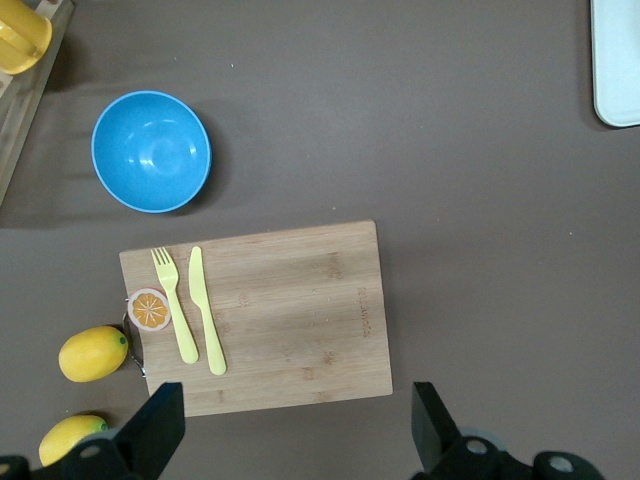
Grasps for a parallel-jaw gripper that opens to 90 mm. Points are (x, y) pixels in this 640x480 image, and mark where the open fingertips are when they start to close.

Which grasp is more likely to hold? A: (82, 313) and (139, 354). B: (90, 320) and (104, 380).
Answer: B

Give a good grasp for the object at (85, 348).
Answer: [[76, 324], [120, 376]]

